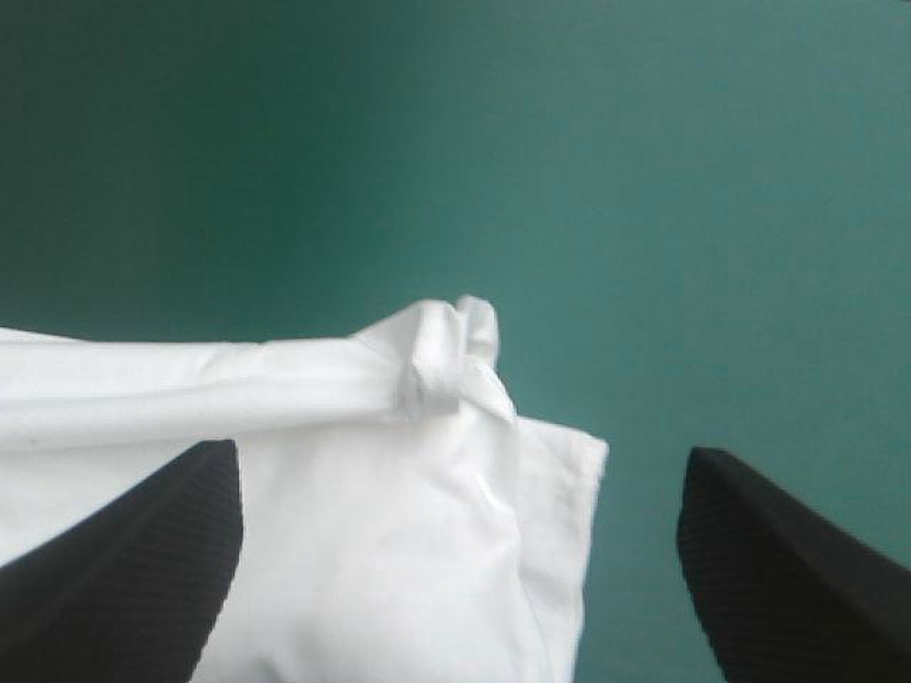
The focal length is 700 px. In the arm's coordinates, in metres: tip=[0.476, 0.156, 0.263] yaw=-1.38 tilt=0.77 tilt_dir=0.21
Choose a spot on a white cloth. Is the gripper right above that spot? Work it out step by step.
White cloth: pixel (419, 515)
Going straight down, the gripper lands at: (463, 556)
Error right in the picture ≈ -0.017 m
Error up in the picture ≈ 0.014 m
Picture right, in the arm's axes = (cos(yaw), sin(yaw)) = (cos(-1.38), sin(-1.38)) = (0.190, -0.982)
Picture up, in the arm's axes = (-sin(yaw), cos(yaw)) = (0.982, 0.190)
Move = error right * picture right + error up * picture up = -0.017 * (0.190, -0.982) + 0.014 * (0.982, 0.190) = (0.011, 0.019) m
New position = tip + move = (0.476, 0.156) + (0.011, 0.019) = (0.487, 0.175) m
Length of the move = sqrt(0.011^2 + 0.019^2) = 0.022 m
Lined up (within 0.02 m)? 0.022 >= 0.02, so no
